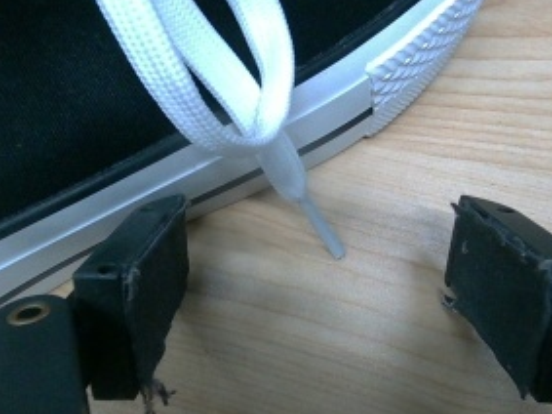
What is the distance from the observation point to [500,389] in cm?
9.4

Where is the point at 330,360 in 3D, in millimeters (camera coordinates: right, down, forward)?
(13, 36, 99)

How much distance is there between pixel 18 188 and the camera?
0.293 feet

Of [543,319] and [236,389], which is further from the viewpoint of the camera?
[236,389]

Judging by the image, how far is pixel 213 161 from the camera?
10.5 cm

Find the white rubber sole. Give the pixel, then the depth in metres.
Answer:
[157,178], 0.098 metres

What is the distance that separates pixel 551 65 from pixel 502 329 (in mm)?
112

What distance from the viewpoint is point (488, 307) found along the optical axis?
0.077 meters

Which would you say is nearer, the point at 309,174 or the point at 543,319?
the point at 543,319

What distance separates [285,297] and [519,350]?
5.3 cm

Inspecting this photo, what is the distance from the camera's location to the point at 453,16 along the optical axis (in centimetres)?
11.8

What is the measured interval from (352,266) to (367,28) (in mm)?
61

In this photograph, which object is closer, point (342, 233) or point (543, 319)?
point (543, 319)

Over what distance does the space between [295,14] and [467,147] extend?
0.065m

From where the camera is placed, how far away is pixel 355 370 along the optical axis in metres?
0.097

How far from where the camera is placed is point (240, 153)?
8.5 centimetres

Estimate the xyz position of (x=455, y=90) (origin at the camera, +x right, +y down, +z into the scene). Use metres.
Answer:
(0.059, -0.038, 0.138)

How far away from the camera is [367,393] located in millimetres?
95
